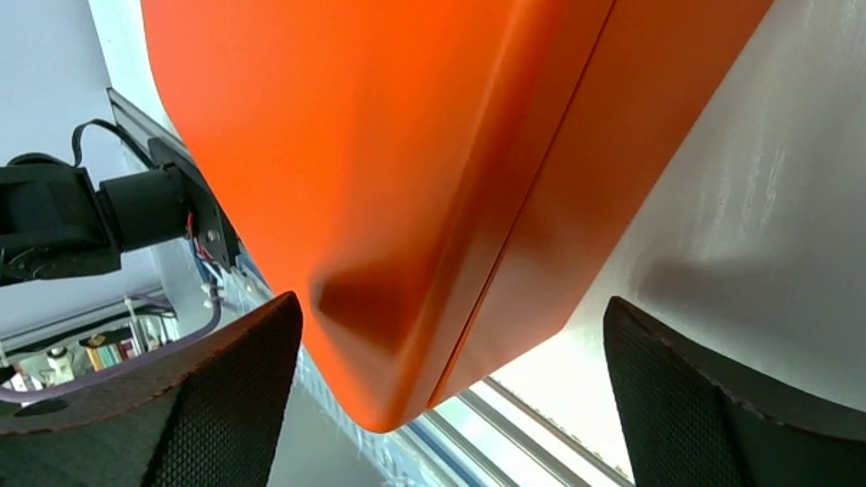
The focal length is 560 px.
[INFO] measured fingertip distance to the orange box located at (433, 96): 0.076 m
